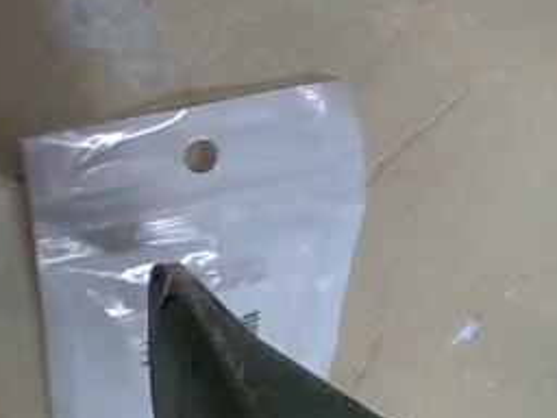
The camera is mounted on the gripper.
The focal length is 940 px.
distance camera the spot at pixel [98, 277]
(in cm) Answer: about 16.6 centimetres
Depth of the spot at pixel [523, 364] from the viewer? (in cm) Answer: about 24.4 centimetres
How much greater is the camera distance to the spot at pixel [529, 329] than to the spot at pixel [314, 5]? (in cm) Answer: about 8.0 centimetres
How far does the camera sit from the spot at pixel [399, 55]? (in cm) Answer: about 17.2 centimetres
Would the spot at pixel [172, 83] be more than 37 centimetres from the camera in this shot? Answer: no
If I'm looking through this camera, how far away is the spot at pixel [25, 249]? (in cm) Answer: about 15.6 centimetres
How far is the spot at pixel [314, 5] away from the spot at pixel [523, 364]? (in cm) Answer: about 12.2 centimetres
